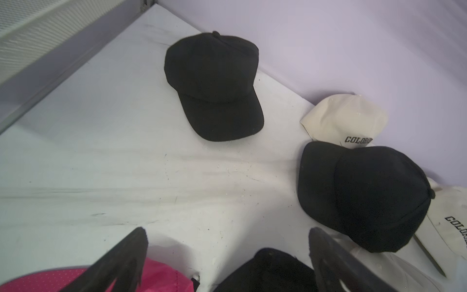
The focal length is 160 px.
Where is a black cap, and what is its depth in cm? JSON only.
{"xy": [211, 62], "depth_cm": 29.9}
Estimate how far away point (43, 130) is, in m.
0.25
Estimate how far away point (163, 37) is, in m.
0.38
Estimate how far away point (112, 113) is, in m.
0.29
